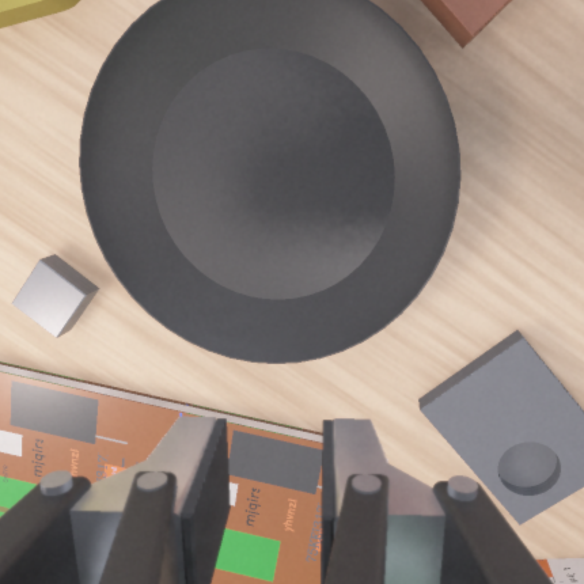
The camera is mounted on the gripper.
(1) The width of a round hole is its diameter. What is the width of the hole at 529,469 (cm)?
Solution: 4 centimetres
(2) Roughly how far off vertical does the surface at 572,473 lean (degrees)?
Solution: 90 deg
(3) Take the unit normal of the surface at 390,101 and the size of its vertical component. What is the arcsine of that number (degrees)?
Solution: 61 deg
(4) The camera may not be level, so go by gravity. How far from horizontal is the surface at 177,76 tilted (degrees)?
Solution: 28 deg
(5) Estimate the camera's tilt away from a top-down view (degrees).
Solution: 18 deg
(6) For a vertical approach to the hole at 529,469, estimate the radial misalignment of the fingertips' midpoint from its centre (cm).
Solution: 16 centimetres
